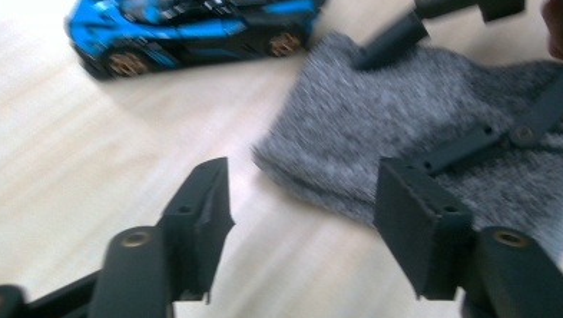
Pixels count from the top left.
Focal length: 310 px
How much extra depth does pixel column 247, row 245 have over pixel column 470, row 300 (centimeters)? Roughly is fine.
About 8 cm
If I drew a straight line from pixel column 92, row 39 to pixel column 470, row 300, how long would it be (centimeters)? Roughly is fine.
About 20 cm
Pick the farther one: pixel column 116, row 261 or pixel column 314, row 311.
Pixel column 314, row 311
